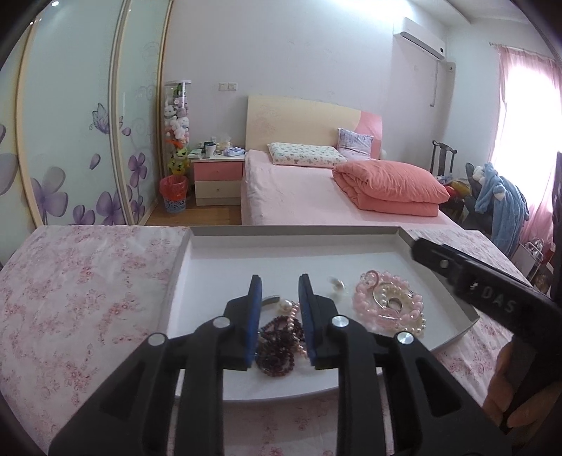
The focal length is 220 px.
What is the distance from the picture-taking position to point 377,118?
6.575ft

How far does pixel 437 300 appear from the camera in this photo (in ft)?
0.721

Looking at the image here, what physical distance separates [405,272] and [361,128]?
7.188ft

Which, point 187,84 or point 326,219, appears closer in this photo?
point 326,219

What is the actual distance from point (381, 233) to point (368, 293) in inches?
5.12

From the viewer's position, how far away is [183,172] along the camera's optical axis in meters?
1.798

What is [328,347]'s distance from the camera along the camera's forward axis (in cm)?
7.1

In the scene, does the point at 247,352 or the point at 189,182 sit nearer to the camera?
the point at 247,352

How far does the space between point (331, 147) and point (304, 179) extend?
78.3 cm

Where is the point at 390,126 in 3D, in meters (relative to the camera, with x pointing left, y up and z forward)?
(-1.317, 1.222, 2.122)

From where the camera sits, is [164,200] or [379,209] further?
[164,200]

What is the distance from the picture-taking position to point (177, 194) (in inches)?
66.18

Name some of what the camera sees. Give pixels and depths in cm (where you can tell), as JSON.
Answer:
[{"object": "red bin", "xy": [174, 193], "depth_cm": 165.8}, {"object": "small pearl earring", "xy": [335, 284], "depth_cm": 24.2}, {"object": "nightstand", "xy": [218, 175], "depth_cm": 177.2}, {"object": "pink pearl strand", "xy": [291, 322]}, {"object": "dark red bead string", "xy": [279, 346]}, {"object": "shallow white tray", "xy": [225, 246], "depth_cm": 27.0}]

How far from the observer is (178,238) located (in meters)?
0.289

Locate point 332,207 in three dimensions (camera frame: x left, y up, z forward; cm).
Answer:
(-28.0, 11.3, 113.7)

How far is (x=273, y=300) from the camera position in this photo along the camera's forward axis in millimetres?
205

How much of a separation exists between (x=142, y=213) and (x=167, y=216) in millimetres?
230

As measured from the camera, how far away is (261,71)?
5.375 ft
